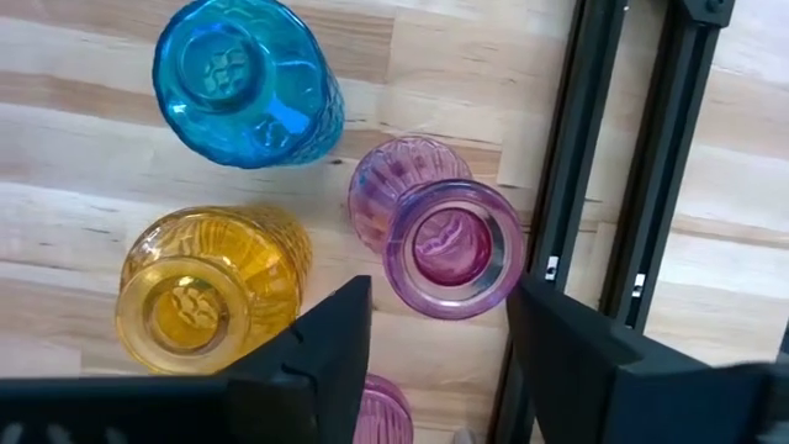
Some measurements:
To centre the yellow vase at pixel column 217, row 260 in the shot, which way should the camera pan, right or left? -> Left
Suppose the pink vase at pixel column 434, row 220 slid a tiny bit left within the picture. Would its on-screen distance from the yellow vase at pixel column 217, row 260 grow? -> No
